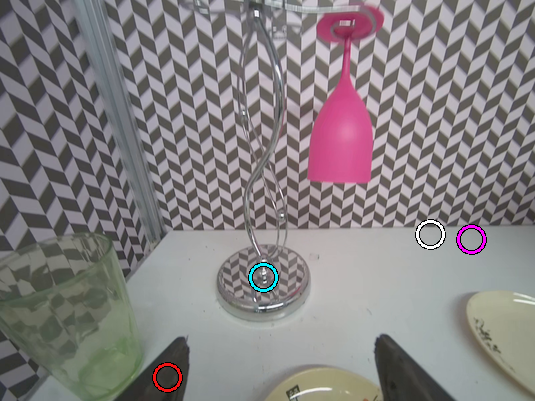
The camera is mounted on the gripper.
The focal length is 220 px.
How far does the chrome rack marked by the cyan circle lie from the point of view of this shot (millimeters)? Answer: That's 345 mm.
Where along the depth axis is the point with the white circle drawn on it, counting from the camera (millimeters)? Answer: 465 mm from the camera.
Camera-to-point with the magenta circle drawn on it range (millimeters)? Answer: Somewhere near 446 mm.
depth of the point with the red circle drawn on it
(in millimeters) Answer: Depth: 70 mm.
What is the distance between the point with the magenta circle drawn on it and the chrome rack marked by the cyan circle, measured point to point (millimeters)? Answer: 433 mm
